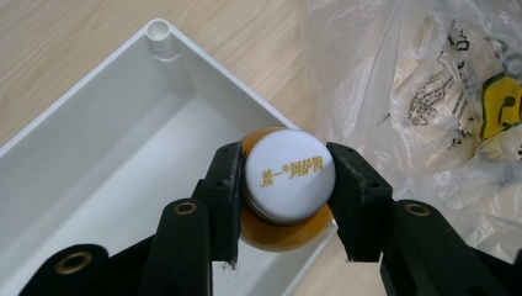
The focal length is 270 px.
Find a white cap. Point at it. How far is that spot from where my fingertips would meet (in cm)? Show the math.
Where the fingertips would meet: at (283, 166), depth ≈ 11.4 cm
White cap: at (288, 167), depth ≈ 9.1 cm
Ahead = object depth - fingertip depth = 9.1 - 11.4 = -2.3 cm
Right of the fingertips ≈ 0.0 cm
Down from the fingertips ≈ -0.1 cm
Straight-line distance = sqrt(ahead^2 + right^2 + down^2) = sqrt((-2.3)^2 + 0.0^2 + (-0.1)^2) = 2.3 cm
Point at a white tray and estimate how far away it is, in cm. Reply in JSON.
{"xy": [110, 157], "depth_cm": 25.0}
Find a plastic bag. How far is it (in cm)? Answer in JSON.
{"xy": [429, 52], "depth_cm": 28.2}
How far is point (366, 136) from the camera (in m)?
0.189
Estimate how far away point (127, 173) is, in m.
0.251
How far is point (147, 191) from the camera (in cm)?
24.8
